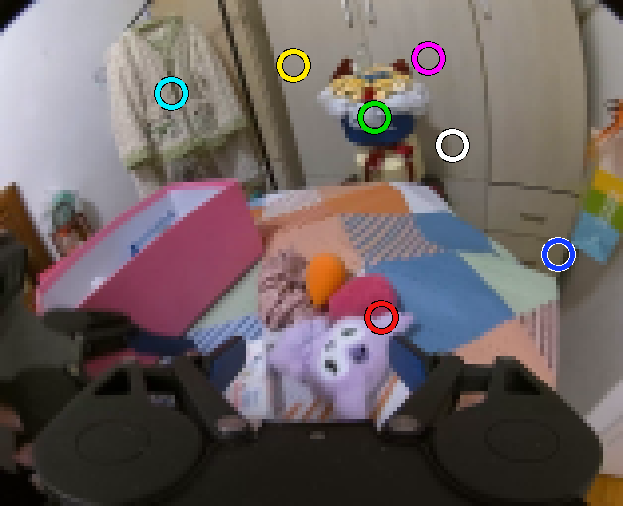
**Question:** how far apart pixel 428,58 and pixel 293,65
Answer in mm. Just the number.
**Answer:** 465

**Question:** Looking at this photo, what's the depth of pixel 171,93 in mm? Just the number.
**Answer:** 869

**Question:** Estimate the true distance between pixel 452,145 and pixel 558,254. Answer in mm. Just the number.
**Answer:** 573

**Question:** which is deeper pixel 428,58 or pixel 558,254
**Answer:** pixel 558,254

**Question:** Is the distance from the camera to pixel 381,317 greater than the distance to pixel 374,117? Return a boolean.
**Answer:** false

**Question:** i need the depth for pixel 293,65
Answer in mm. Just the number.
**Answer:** 823

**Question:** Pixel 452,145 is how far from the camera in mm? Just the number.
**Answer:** 780

